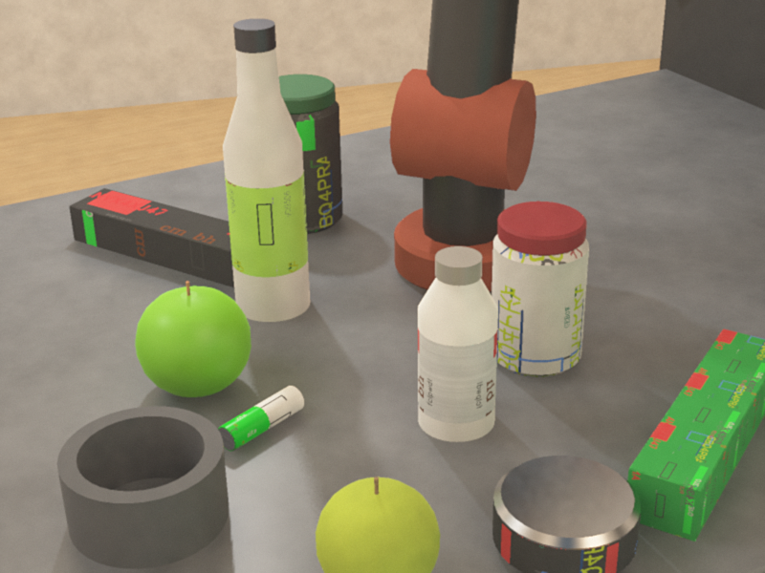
The point at (609, 554) vs the jar at pixel (539, 287): is the first one farther from the camera?
A) No
B) Yes
A) No
What depth does the camera see the bottle at pixel (457, 350) at?
A) 136.5 centimetres
B) 78.3 centimetres
B) 78.3 centimetres
Can you tell how far the point at (465, 77) is from the camera?
A) 94.2 centimetres
B) 66.5 centimetres
A) 94.2 centimetres
